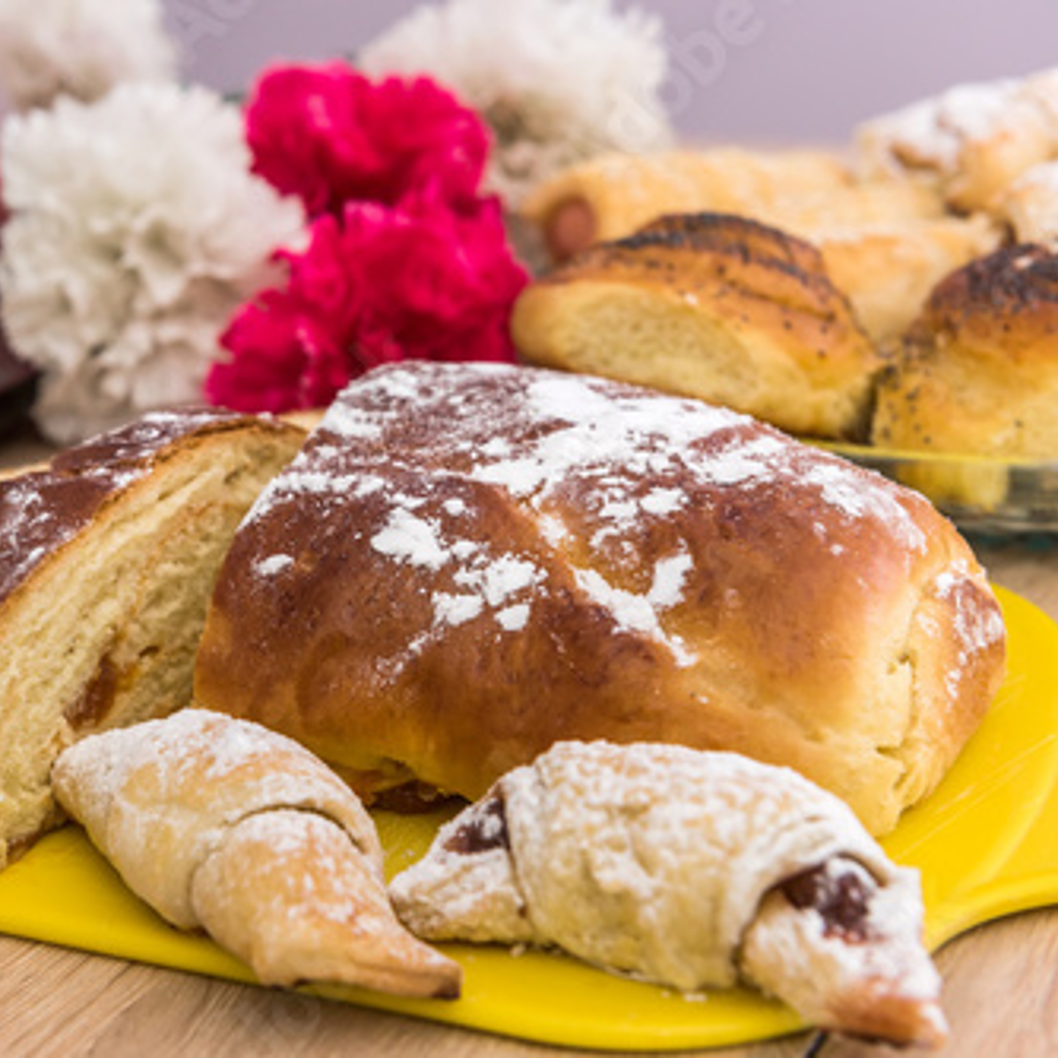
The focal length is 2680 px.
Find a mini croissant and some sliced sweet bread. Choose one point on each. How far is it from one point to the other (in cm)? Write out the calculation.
Mini croissant: at (688, 882), depth ≈ 40.9 cm
Sliced sweet bread: at (39, 641), depth ≈ 48.0 cm
Offset in the image plane ≈ 11.1 cm
Depth offset = 48.0 − 40.9 = 7.1 cm
Straight-line distance = √(offset in the image plane² + depth offset²) = √(11.1² + 7.1²) = 13.2 cm
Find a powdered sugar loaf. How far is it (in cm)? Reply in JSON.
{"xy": [552, 473], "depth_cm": 47.8}
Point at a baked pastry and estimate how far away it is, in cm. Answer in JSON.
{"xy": [597, 593], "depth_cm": 45.7}
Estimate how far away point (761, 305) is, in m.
0.575
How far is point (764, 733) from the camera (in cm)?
44.0
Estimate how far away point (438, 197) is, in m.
0.641
